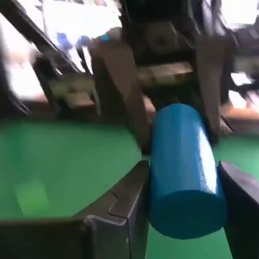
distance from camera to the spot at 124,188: 7.6cm.
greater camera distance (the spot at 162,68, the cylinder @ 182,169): The spot at 162,68.
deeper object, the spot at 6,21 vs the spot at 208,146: The spot at 6,21.
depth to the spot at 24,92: 48.0cm.
